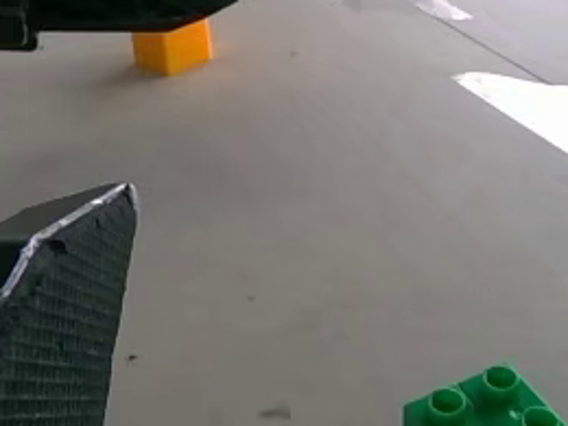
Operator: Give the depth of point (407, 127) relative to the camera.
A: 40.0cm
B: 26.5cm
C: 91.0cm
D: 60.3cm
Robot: A: 40.0cm
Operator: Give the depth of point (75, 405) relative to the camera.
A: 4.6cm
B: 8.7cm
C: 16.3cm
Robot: B: 8.7cm
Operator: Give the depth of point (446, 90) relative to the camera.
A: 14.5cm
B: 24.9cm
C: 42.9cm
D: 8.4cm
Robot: C: 42.9cm
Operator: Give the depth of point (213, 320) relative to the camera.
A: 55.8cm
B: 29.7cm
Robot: B: 29.7cm
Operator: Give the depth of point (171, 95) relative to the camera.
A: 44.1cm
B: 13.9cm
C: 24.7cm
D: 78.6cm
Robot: A: 44.1cm
